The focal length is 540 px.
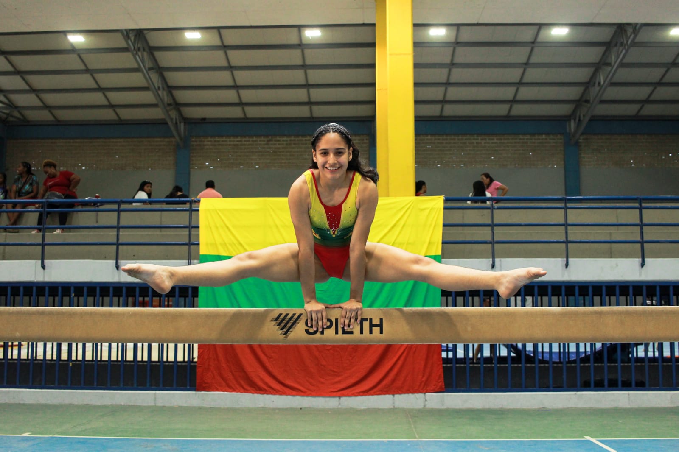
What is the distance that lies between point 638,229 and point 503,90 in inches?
282

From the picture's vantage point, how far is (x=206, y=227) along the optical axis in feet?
23.7

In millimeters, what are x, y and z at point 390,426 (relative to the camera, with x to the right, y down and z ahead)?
(588, 2311, 6250)

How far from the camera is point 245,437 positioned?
19.2ft

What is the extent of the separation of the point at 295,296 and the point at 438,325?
4367 millimetres

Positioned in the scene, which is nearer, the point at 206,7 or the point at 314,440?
the point at 314,440

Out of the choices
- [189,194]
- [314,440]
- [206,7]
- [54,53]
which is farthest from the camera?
[189,194]

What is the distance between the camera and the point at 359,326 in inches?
113

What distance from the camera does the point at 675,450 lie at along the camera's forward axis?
523 cm

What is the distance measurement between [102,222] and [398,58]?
5.78 metres

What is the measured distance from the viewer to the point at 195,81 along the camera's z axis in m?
14.8

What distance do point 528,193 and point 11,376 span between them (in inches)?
533

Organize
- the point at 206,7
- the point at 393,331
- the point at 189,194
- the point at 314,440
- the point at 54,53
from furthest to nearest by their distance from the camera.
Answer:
the point at 189,194
the point at 54,53
the point at 206,7
the point at 314,440
the point at 393,331

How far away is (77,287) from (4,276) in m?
1.16

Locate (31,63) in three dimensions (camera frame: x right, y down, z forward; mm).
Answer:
(-8057, -4248, 14219)

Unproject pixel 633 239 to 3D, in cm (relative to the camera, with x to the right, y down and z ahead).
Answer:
(457, 21, 844)

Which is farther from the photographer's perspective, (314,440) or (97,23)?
(97,23)

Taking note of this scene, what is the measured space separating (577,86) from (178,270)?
576 inches

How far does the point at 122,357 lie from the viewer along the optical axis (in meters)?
7.21

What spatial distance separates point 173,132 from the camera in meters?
16.2

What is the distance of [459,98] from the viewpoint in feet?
50.5

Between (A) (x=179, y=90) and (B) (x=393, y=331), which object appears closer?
(B) (x=393, y=331)

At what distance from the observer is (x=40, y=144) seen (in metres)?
17.0
